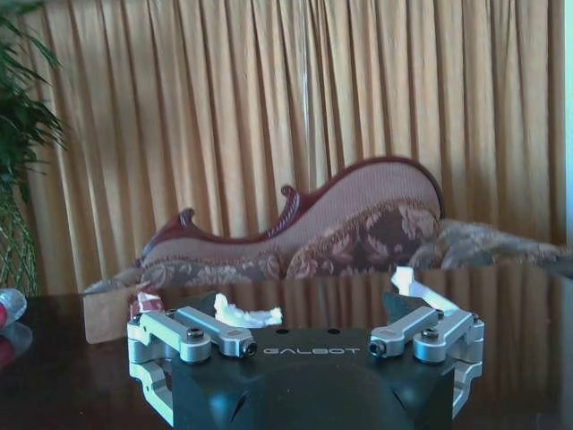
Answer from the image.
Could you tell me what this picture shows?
A robot gripper is held over a dark, glossy table with some small white scraps on it, with an ornate wood-framed sofa, tan curtains and a green plant behind.

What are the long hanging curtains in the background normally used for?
They are normally used to cover a window and block light or give privacy.

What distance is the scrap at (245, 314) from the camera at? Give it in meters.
0.49 meters

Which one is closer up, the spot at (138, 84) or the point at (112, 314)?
the point at (112, 314)

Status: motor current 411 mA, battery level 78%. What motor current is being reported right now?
The reported motor current is 411 mA.

